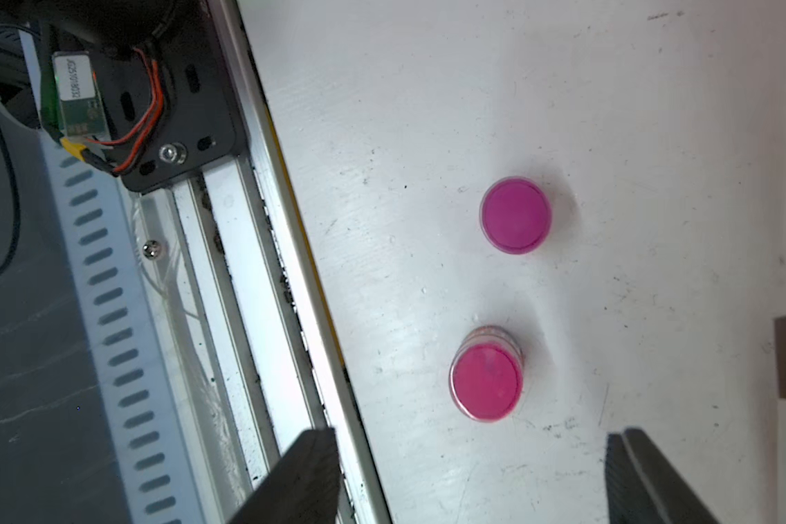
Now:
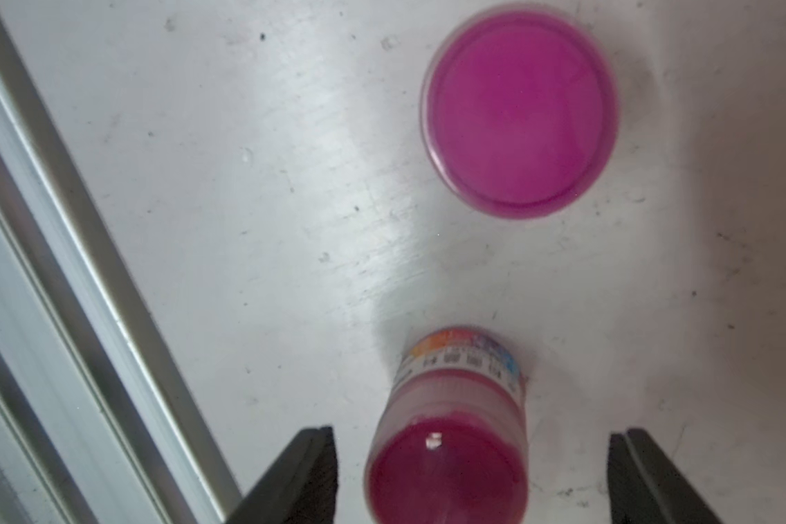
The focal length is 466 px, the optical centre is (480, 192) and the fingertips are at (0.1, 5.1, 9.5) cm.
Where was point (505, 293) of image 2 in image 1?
[513, 307]
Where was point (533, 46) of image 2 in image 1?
[521, 190]
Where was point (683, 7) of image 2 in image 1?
[587, 176]
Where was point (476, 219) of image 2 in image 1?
[499, 270]
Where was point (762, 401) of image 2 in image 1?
[647, 369]
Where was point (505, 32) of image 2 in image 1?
[510, 185]
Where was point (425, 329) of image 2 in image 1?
[473, 326]
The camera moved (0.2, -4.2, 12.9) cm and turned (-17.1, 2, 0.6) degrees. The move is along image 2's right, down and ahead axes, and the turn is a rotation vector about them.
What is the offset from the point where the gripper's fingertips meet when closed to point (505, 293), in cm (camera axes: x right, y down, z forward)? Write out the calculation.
In image 1: (513, 307)
Lens distortion: small
With the camera's turn undone = (513, 307) rotated by (17.1, -2, -0.6) degrees = (496, 165)
Parallax in y = 165 − 293 = -128 px
Pixels from centre = 165 − 192 = -27 px
Depth = (focal length × move down − pixels from centre × move ahead) / parallax = (466 × (-4.2) − (-27) × 12.9) / (-128) = (-1957.2 − (-348.3)) / (-128) = -1608.9 / (-128) = 12.6 cm
Right of the camera ≈ 0.7 cm
Down from the camera ≈ 2.5 cm
Offset = (right, down, depth) − fingertips = (0.7, 2.5, 12.6) − (0.1, 5.1, 9.5) = (0.6, -2.6, 3.1) cm
If I closed now, would that point be between the fingertips? no
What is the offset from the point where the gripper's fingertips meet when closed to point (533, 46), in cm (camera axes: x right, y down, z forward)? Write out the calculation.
In image 1: (521, 190)
Lens distortion: small
With the camera's turn undone = (521, 190) rotated by (17.1, -2, -0.6) degrees = (505, 46)
Parallax in x = 505 − 533 = -28 px
Pixels from centre = 505 − 480 = 25 px
Depth = (focal length × move right − pixels from centre × move ahead) / parallax = (466 × 0.2 − 25 × 12.9) / (-28) = (93.2 − 322.5) / (-28) = -229.3 / (-28) = 8.2 cm
Right of the camera ≈ 0.9 cm
Down from the camera ≈ -2.4 cm
Offset = (right, down, depth) − fingertips = (0.9, -2.4, 8.2) − (0.1, 5.1, 9.5) = (0.8, -7.5, -1.3) cm
If I closed now, would that point be between the fingertips? no
